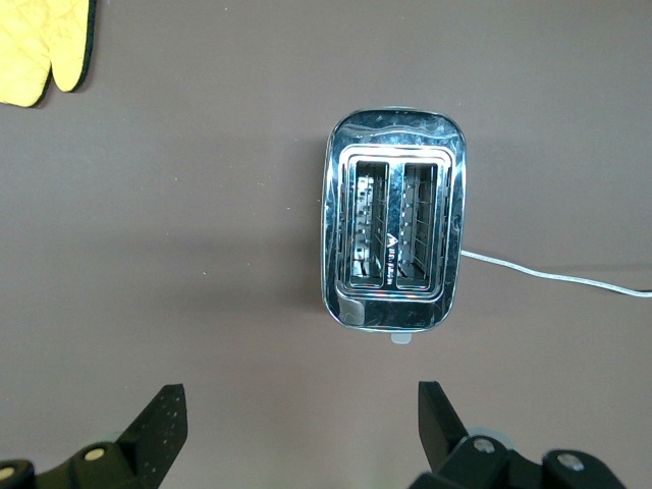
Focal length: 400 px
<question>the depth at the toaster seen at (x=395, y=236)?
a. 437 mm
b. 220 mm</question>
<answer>a</answer>
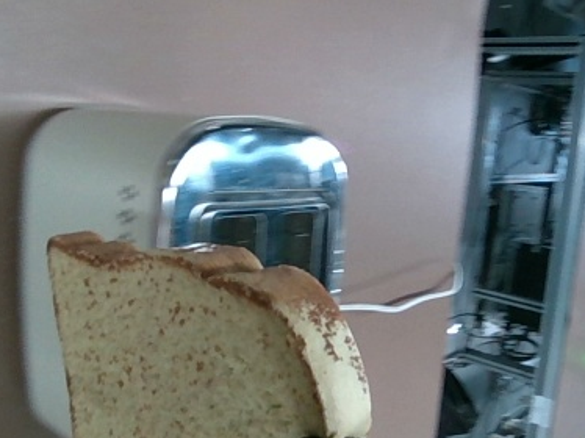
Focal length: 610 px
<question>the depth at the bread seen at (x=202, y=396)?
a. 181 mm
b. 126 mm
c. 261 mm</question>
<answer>a</answer>
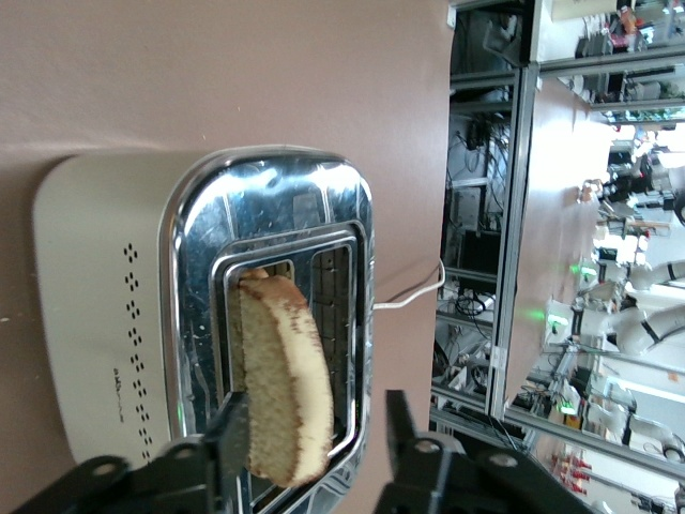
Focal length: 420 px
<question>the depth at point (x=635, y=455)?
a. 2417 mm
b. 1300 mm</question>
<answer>b</answer>
